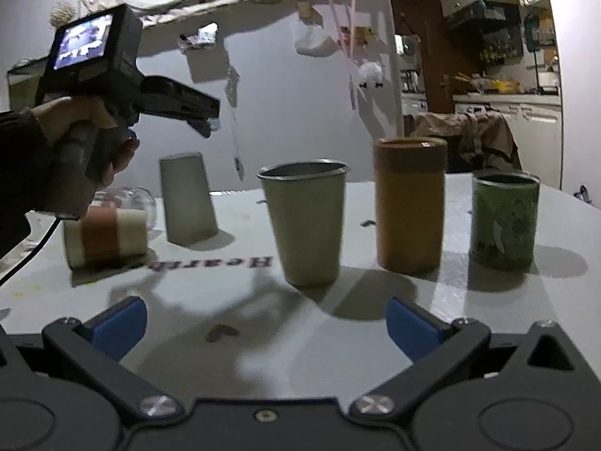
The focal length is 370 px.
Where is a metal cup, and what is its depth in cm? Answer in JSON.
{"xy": [305, 222], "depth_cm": 30.8}
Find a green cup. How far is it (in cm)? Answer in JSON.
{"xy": [505, 219], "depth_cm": 28.6}
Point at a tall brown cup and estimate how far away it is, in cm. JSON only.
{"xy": [410, 203], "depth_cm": 31.0}
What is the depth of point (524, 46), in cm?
220.8
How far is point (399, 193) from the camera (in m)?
0.31
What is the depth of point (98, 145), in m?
0.28
